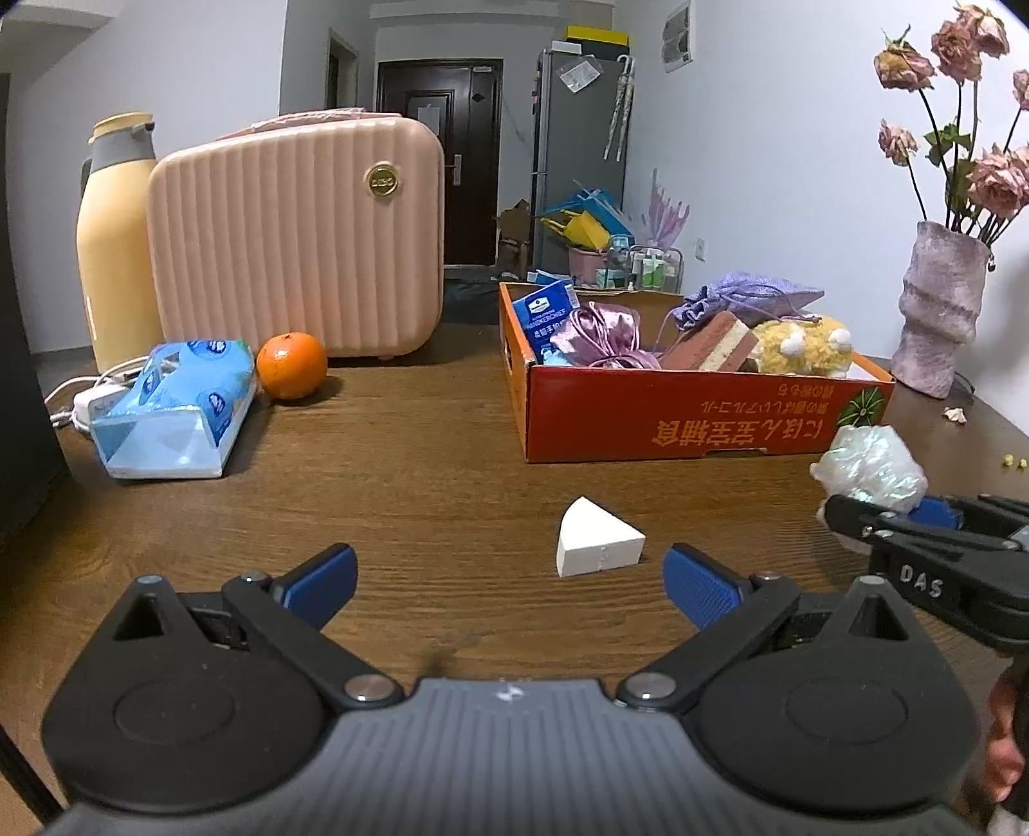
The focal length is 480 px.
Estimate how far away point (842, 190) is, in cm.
88.4
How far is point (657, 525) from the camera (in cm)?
27.1
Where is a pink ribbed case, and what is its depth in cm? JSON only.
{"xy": [273, 236], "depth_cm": 37.5}
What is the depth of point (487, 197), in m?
4.285
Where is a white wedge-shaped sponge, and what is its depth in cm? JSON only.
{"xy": [595, 541], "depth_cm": 23.0}
